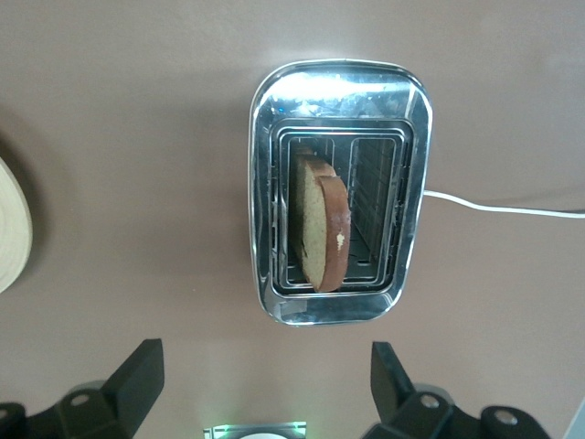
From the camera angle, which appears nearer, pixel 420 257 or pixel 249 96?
pixel 249 96

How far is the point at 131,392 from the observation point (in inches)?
4.71

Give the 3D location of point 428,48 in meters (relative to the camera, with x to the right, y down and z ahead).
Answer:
(0.166, -0.215, 0.437)

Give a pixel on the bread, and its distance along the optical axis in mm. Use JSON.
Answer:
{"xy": [319, 225], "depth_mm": 274}

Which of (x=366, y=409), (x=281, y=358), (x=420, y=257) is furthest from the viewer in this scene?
(x=366, y=409)

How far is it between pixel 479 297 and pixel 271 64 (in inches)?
19.59

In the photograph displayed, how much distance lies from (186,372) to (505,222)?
0.578 metres

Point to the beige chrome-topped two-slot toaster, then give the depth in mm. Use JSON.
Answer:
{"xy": [338, 192], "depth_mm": 261}

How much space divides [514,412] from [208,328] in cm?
53.2

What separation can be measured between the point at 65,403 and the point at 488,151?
0.543 metres

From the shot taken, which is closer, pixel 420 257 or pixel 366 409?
pixel 420 257

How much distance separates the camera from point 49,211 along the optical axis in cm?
47.7

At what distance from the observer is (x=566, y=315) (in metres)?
0.628

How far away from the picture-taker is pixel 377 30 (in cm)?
42.5

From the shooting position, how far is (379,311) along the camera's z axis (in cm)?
36.3

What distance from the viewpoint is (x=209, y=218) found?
50.0cm

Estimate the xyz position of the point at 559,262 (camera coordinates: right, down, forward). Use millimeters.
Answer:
(440, 70, 582)

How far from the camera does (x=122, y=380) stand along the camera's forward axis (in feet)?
0.382

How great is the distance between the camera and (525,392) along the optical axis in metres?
0.699
